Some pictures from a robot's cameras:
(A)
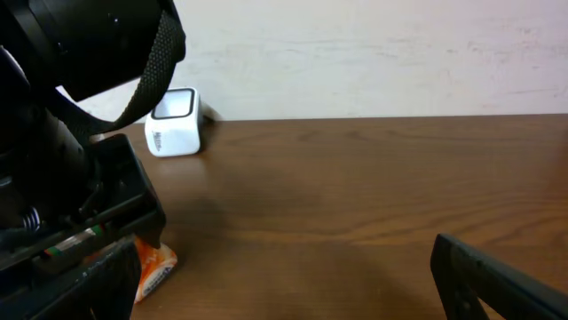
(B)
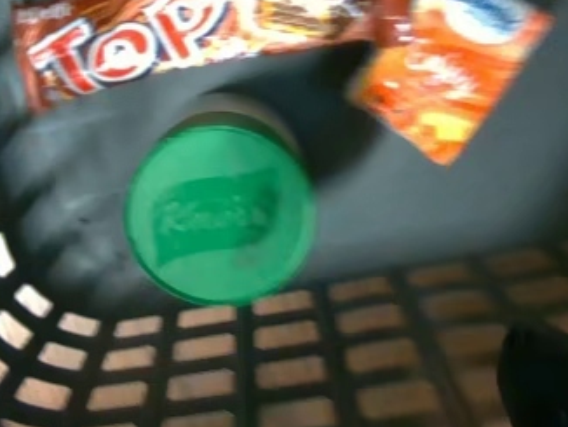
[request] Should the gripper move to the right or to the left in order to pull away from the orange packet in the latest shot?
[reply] left
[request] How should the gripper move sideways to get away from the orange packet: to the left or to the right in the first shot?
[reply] right
